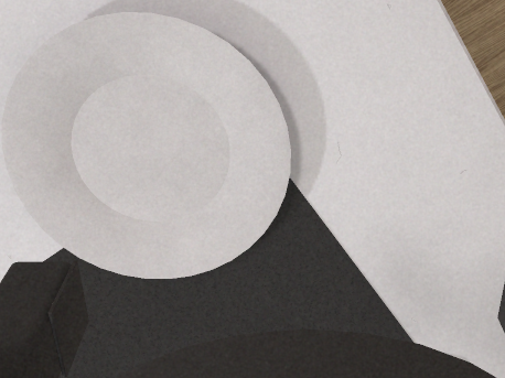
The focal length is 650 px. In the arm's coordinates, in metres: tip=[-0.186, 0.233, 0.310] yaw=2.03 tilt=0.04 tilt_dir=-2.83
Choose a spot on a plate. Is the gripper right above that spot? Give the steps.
Plate: pixel (146, 146)
Where the gripper would land: (282, 36)
Gap right in the image ≈ -0.085 m
Gap up in the image ≈ -0.065 m
Image right, in the arm's axes = (cos(yaw), sin(yaw)) = (cos(2.03), sin(2.03)) = (-0.443, 0.896)
Image up, in the arm's axes = (-sin(yaw), cos(yaw)) = (-0.896, -0.443)
Move = gap right × image right + gap up × image up = -0.085 × (-0.443, 0.896) + (-0.065) × (-0.896, -0.443) = (0.096, -0.047) m
New position = tip + move = (-0.186, 0.233) + (0.096, -0.047) = (-0.090, 0.186) m
Distance to move = √(0.096² + (-0.047)²) = 0.107 m
Lined up (within 0.02 m)? 0.107 ≥ 0.02, so no
